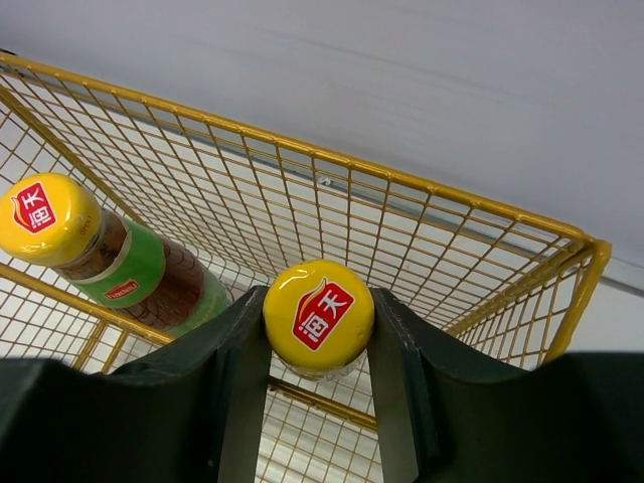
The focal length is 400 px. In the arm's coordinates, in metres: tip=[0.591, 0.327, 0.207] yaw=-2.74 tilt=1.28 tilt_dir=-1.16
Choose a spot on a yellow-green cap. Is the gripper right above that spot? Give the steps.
Yellow-green cap: at (50, 216)
Spot straight below the gripper: (318, 295)
Error right in the image: about -0.089 m
Error up in the image: about 0.020 m
Image right, in the arm's axes = (cos(yaw), sin(yaw)) = (cos(-2.74), sin(-2.74)) = (-0.920, -0.391)
Image up, in the arm's axes = (-sin(yaw), cos(yaw)) = (0.391, -0.920)
Move = error right * image right + error up * image up = -0.089 * (-0.920, -0.391) + 0.020 * (0.391, -0.920) = (0.090, 0.016) m
Target = tip + move = (0.591, 0.327) + (0.090, 0.016) = (0.681, 0.343) m
Distance to move = sqrt(0.090^2 + 0.016^2) = 0.091 m
Lined up (within 0.02 m)? 0.091 >= 0.02, so no
